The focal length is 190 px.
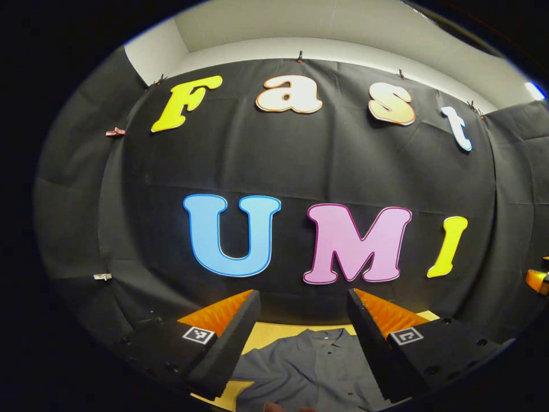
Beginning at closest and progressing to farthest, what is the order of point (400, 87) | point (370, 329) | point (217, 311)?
1. point (370, 329)
2. point (217, 311)
3. point (400, 87)

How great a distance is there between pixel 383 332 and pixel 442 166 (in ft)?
2.329

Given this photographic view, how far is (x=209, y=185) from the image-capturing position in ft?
1.896

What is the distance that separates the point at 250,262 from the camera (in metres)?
0.575

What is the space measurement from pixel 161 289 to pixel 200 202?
1.715 feet

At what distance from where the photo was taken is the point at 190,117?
0.587 metres

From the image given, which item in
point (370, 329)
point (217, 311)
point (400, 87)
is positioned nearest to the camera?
point (370, 329)

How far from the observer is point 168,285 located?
0.642 meters

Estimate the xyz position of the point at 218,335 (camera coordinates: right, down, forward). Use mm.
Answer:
(-35, 79, 74)

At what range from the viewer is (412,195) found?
48.2 centimetres

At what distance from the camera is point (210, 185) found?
57.7cm

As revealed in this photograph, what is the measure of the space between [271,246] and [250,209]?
14.8 cm

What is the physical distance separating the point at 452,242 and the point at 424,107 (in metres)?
0.648

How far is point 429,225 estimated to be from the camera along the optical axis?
47.4cm

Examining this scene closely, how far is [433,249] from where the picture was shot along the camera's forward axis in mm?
476

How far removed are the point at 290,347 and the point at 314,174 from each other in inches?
28.61

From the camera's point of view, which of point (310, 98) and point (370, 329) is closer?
point (370, 329)

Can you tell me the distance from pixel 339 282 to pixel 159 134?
95.2 cm

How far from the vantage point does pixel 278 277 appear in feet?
1.890

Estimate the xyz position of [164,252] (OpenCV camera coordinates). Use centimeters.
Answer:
(-44.4, 19.8, 61.4)

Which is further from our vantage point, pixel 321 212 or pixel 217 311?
pixel 321 212

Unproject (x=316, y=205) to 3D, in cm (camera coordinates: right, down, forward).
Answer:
(12.5, -0.3, 53.7)

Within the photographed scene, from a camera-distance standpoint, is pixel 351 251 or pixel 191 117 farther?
pixel 191 117
